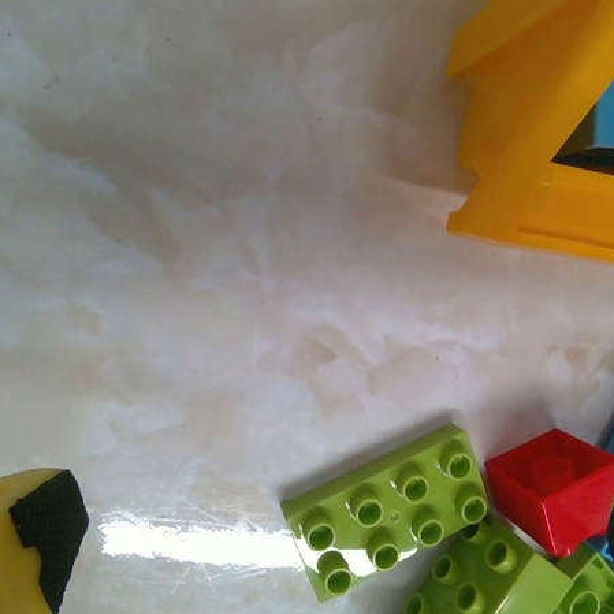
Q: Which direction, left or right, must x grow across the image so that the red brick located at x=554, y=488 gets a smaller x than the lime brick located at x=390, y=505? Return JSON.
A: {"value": "left"}
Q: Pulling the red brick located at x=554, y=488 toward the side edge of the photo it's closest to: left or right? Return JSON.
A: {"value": "right"}
